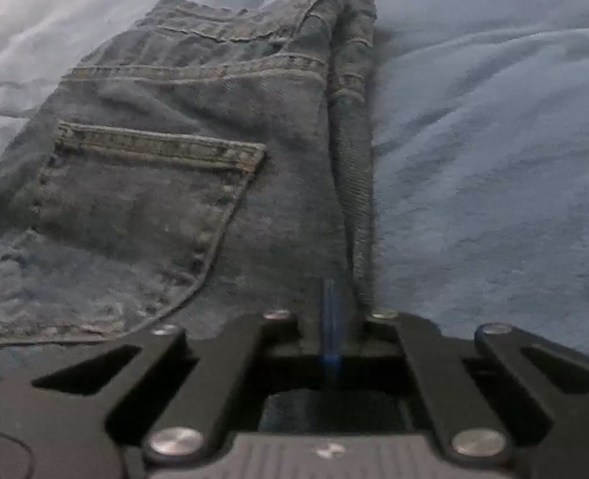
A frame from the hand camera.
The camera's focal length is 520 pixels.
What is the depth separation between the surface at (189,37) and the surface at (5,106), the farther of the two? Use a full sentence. The depth of the surface at (5,106) exceeds that of the surface at (189,37) by 9.6 centimeters.
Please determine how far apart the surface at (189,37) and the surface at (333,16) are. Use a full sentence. The 3D distance between the surface at (189,37) and the surface at (333,16) comes to 7.8 centimeters.
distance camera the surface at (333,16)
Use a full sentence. The camera is separated from the surface at (333,16) by 21.7 centimeters.
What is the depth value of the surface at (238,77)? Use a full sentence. The camera depth at the surface at (238,77) is 20.4 centimeters.
